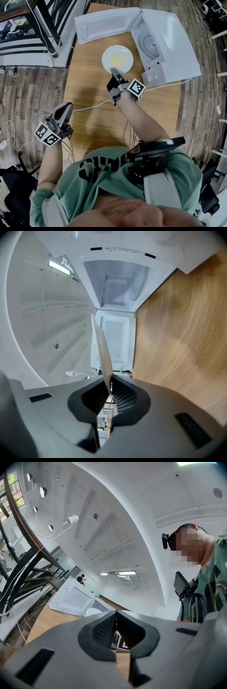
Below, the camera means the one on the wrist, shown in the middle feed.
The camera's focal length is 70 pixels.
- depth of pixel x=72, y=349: 3.96 m
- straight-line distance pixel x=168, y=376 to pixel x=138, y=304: 0.31 m
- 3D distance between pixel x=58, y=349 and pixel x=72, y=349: 1.21 m
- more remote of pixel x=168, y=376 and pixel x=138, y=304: Pixel x=138, y=304
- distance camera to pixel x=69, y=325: 3.46 m
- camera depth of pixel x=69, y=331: 3.58 m
